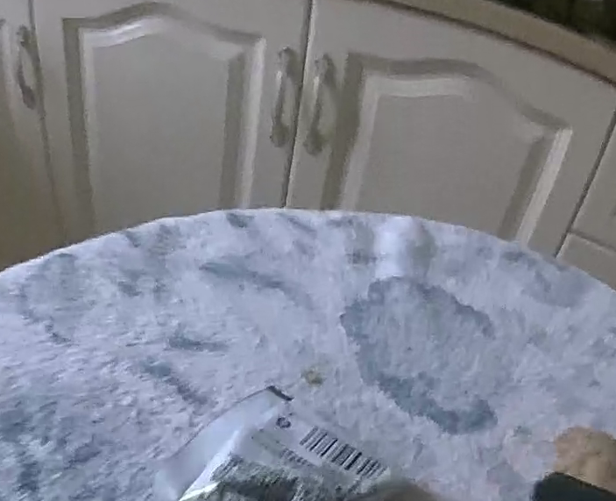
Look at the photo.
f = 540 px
**Question:** How much distance separates the camera from the spot at pixel (428, 251)?
Options: 28.8 cm | 15.8 cm
**Answer:** 28.8 cm

**Question:** Give me the depth of the spot at pixel (242, 421).
Options: 16.7 cm | 42.2 cm | 10.5 cm | 26.5 cm
**Answer:** 16.7 cm

**Question:** What distance separates the wrapper @ (271, 480) from the camera?
Options: 15.3 cm | 32.1 cm | 7.3 cm | 67.5 cm
**Answer:** 15.3 cm

**Question:** Is the spot at pixel (142, 373) at a shallower depth than the spot at pixel (318, 314)?
Options: No | Yes
**Answer:** Yes

**Question:** Distance from the spot at pixel (103, 343) to the wrapper @ (271, 480)?
Options: 4.6 cm | 9.0 cm
**Answer:** 9.0 cm

**Question:** distance from camera to the spot at pixel (103, 343)?
Options: 11.3 cm | 6.3 cm | 36.1 cm | 20.2 cm
**Answer:** 20.2 cm

**Question:** Could you tell me how far apart the spot at pixel (428, 251) and the spot at pixel (238, 4) really are?
Options: 102.5 cm | 51.5 cm
**Answer:** 51.5 cm

